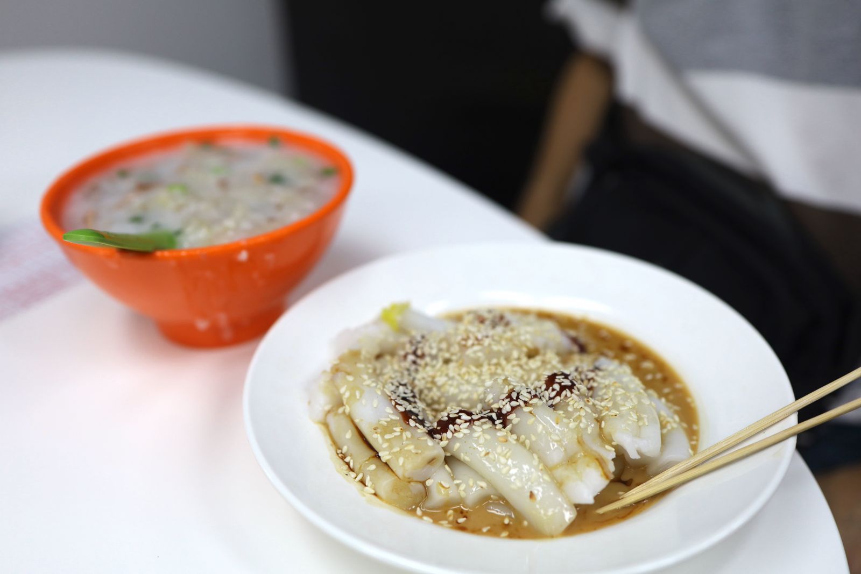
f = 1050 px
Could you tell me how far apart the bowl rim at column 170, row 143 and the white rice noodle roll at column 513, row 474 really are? about 0.293 m
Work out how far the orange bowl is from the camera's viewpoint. about 0.482 m
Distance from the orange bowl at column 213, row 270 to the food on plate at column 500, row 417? about 0.148 m
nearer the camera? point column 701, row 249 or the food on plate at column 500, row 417 the food on plate at column 500, row 417
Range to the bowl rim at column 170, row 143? about 0.595 m
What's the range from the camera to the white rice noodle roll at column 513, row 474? about 0.429 m
